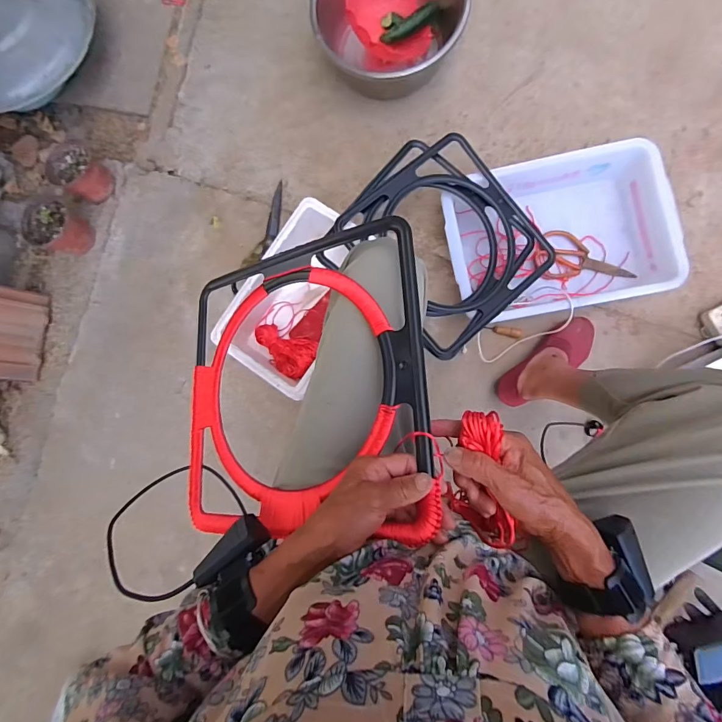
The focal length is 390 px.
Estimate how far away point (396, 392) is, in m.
0.44
